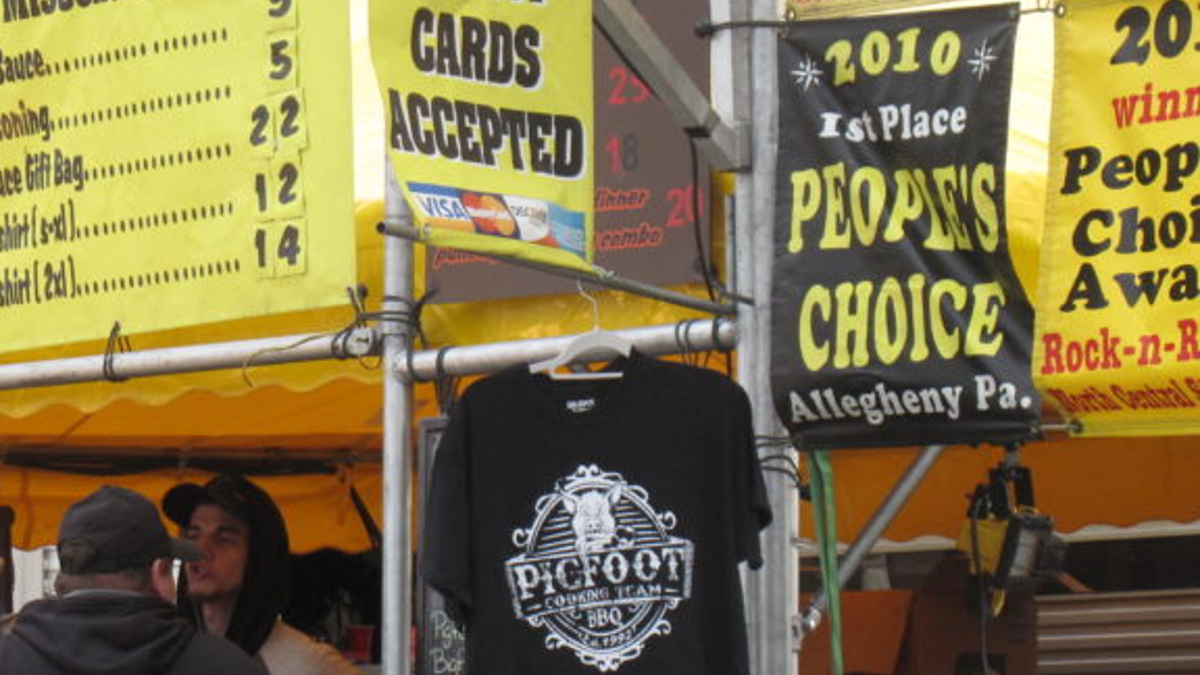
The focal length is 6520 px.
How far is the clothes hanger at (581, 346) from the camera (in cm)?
1292.2
